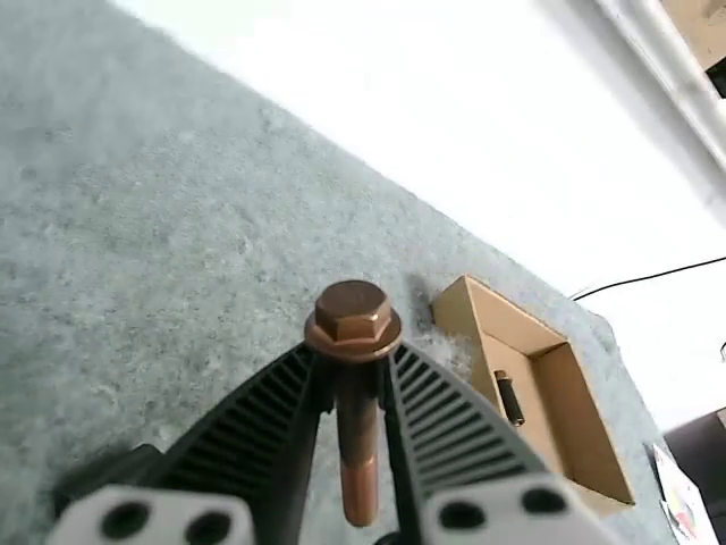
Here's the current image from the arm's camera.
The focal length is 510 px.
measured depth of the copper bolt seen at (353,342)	4 in
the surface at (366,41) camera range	17 in
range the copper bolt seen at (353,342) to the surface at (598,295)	29 in
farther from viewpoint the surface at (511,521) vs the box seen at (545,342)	the box seen at (545,342)
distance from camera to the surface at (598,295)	29 in
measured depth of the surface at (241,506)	3 in
